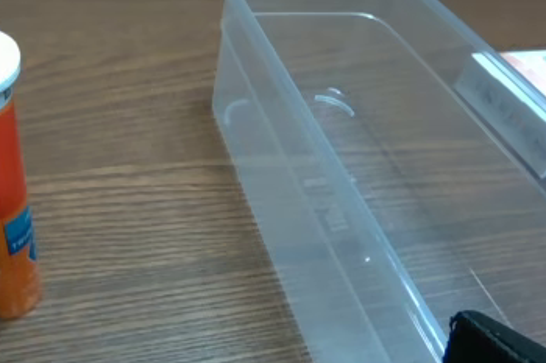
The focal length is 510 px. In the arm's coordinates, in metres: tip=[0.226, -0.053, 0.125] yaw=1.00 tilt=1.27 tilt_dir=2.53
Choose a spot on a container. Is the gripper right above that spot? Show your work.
Container: at (417, 232)
Going straight down, the gripper lands: below the picture
Offset right in the picture ≈ 0.149 m
Offset up in the picture ≈ 0.141 m
Picture right, in the arm's axes = (cos(yaw), sin(yaw)) = (cos(1.00), sin(1.00)) = (0.540, 0.841)
Picture up, in the arm's axes = (-sin(yaw), cos(yaw)) = (-0.841, 0.540)
Move = offset right × picture right + offset up × picture up = 0.149 × (0.540, 0.841) + 0.141 × (-0.841, 0.540) = (-0.038, 0.201) m
Goal = tip + move = (0.226, -0.053) + (-0.038, 0.201) = (0.188, 0.148) m
Distance to move = √((-0.038)² + 0.201²) = 0.205 m
Lined up (within 0.02 m)? 0.205 ≥ 0.02, so no
